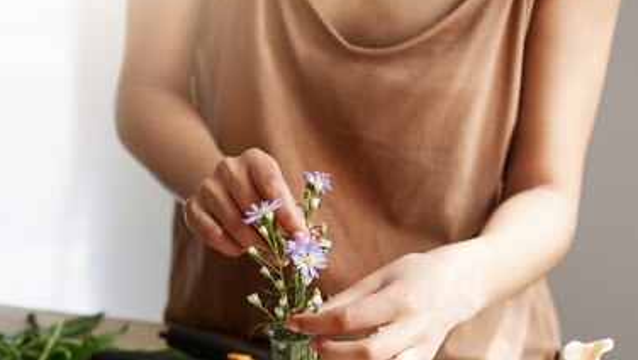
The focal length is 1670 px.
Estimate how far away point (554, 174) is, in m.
1.531
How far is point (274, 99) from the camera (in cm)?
160.4
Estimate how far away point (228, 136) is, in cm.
164.0
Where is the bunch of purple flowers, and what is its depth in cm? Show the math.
Position in the image: (291, 255)
Edge pixels: (279, 328), (307, 172)
Size in the image = √((307 − 279)² + (328 − 172)²) = 158 px
True size ≈ 11.3 cm
Depth = focal length × true size ÷ size in the image = 1670 × 11.3 ÷ 158 = 119.4 cm
